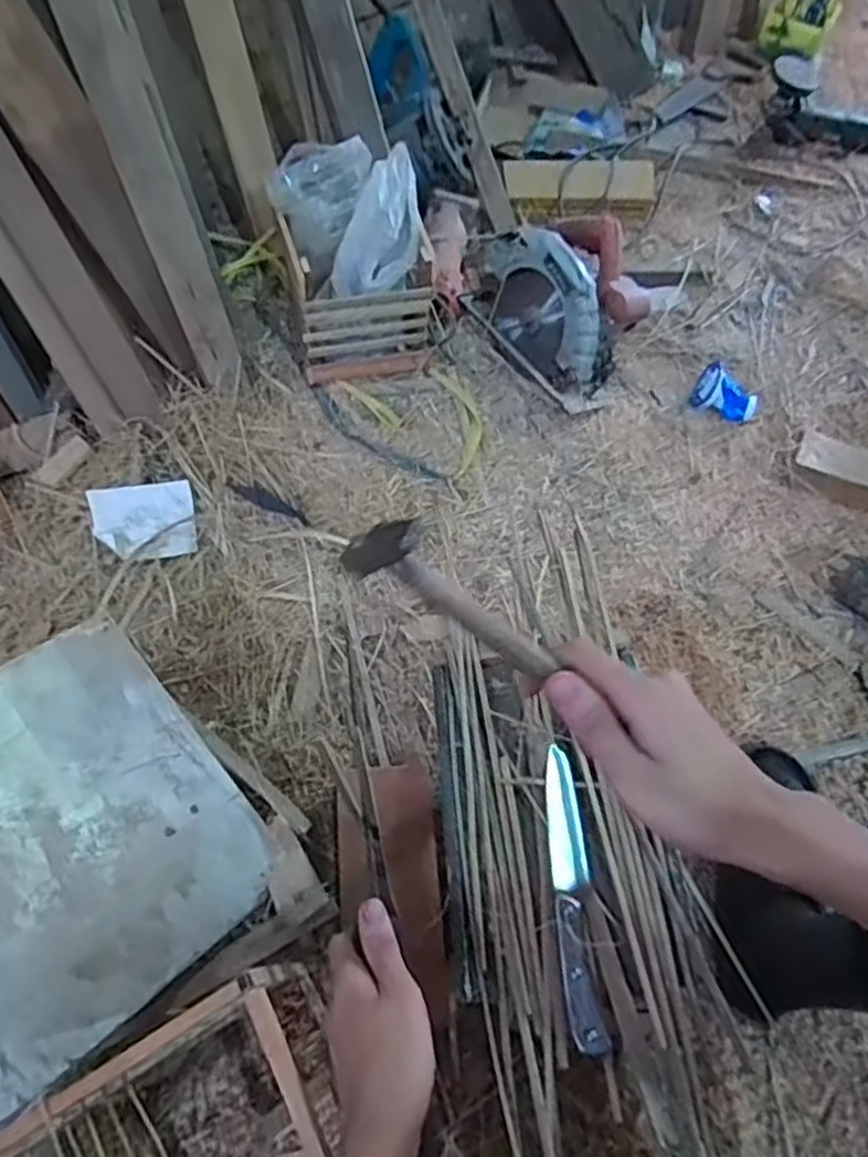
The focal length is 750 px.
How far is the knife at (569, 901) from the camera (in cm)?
53.7
